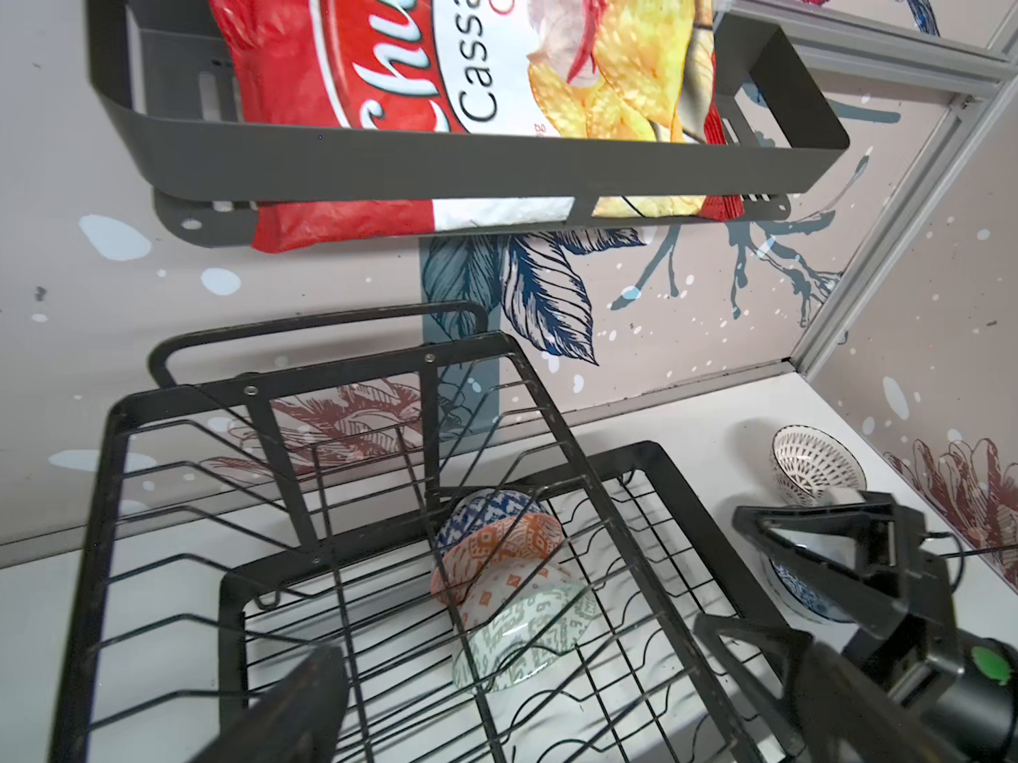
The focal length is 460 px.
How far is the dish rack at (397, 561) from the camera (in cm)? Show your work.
Real size ≈ 45.1 cm
Edges: (82, 561), (742, 561)
Apparent size = 742 − 82 = 660 px
Distance from the camera = focal length × real size / apparent size = 460 × 45.1 / 660 = 31.4 cm
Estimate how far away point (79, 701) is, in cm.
15.0
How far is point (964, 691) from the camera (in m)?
0.209
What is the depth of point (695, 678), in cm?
17.7
